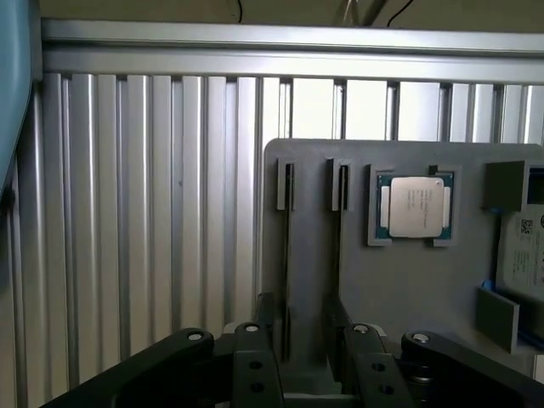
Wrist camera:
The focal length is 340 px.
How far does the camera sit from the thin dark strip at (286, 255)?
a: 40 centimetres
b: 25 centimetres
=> b: 25 centimetres
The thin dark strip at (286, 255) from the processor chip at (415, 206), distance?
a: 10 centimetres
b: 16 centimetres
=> a: 10 centimetres
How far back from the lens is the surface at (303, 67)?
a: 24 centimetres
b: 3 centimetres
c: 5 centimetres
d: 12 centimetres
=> a: 24 centimetres
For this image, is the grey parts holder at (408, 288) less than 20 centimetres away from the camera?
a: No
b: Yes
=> a: No
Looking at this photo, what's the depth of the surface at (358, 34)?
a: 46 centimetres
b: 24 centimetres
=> b: 24 centimetres
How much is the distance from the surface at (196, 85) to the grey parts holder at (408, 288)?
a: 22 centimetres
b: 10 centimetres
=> a: 22 centimetres
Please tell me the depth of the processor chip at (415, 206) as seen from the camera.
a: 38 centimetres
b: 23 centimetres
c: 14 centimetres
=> b: 23 centimetres
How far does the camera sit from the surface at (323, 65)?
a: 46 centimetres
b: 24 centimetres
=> b: 24 centimetres
